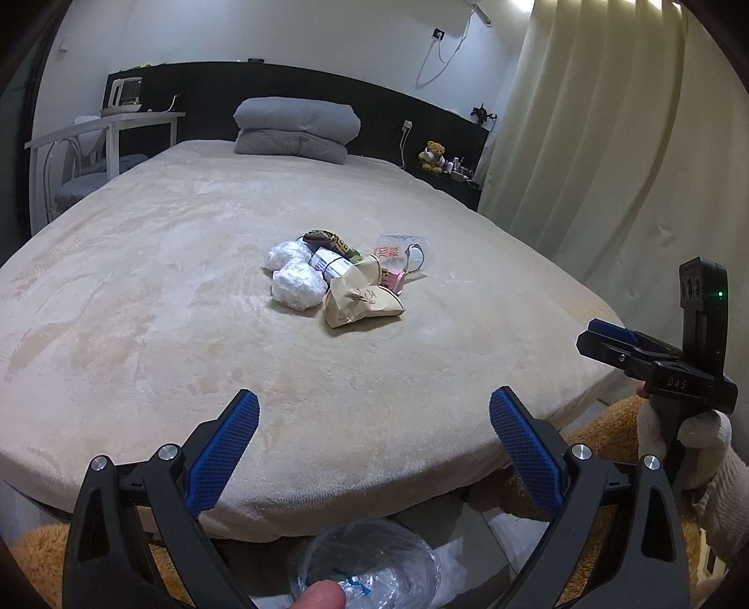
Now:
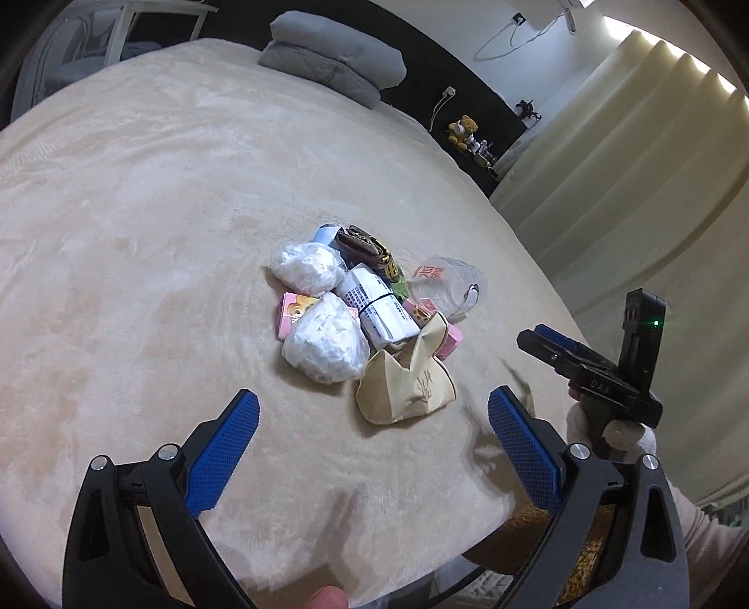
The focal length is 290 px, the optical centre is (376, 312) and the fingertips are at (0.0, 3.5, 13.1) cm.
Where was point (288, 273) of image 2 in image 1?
[275, 263]
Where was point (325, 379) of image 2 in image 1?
[299, 304]
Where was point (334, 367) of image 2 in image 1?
[300, 289]
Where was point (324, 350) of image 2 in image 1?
[291, 280]
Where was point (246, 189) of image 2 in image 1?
[244, 232]
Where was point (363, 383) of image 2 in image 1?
[326, 305]
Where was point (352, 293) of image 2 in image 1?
[317, 264]
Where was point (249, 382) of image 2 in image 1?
[253, 313]
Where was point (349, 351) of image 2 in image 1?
[307, 279]
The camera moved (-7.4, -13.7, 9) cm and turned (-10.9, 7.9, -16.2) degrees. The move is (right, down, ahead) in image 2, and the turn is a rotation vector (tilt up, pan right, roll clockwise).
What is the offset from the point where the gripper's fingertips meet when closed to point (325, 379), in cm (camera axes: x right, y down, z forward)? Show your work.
In image 1: (299, 304)
Lens distortion: small
With the camera's turn undone = (299, 304) rotated by (10.9, -7.9, 16.2) degrees = (265, 218)
Parallax in y = 218 - 379 = -161 px
Pixels from centre = 218 - 312 = -94 px
Depth = (focal length * move down - pixels from centre * move ahead) / parallax = (290 * (-13.7) - (-94) * 9) / (-161) = (-3973 - (-846)) / (-161) = -3127 / (-161) = 19.4 cm
Right of the camera = (x - centre x) * depth / focal length = (325 - 376) * 19.4 / 290 = -3.4 cm
Down from the camera = (y - centre y) * depth / focal length = (379 - 312) * 19.4 / 290 = 4.5 cm
Offset = (right, down, depth) - fingertips = (-3.4, 4.5, 19.4) - (0.0, 3.5, 13.1) = (-3.4, 1.0, 6.3) cm
Would the fingertips close on that exact spot? no
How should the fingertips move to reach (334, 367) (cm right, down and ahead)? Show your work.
In image 1: (300, 289)
Lens distortion: small
With the camera's turn undone = (300, 289) rotated by (10.9, -7.9, 16.2) degrees = (270, 202)
Parallax in y = 202 - 367 = -165 px
Pixels from centre = 202 - 312 = -110 px
Depth = (focal length * move down - pixels from centre * move ahead) / parallax = (290 * (-13.7) - (-110) * 9) / (-165) = (-3973 - (-990)) / (-165) = -2983 / (-165) = 18.1 cm
Right of the camera = (x - centre x) * depth / focal length = (334 - 376) * 18.1 / 290 = -2.6 cm
Down from the camera = (y - centre y) * depth / focal length = (367 - 312) * 18.1 / 290 = 3.4 cm
Offset = (right, down, depth) - fingertips = (-2.6, 3.4, 18.1) - (0.0, 3.5, 13.1) = (-2.6, -0.1, 5.0) cm
Would the fingertips close on that exact spot? no
